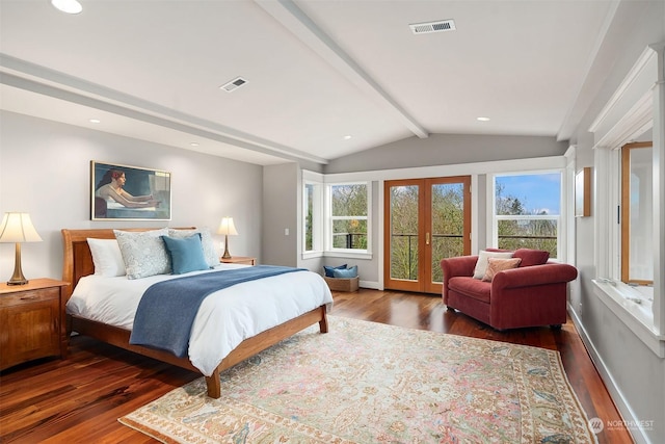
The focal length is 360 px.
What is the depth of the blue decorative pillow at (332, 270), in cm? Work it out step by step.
Edge pixels: (323, 268), (346, 267)
Actual span ≈ 41.1 cm
Span in the image = √((346 − 323)² + (268 − 267)²) = 23 px
Depth = focal length × actual span ÷ span in the image = 360 × 41.1 ÷ 23 = 643.3 cm
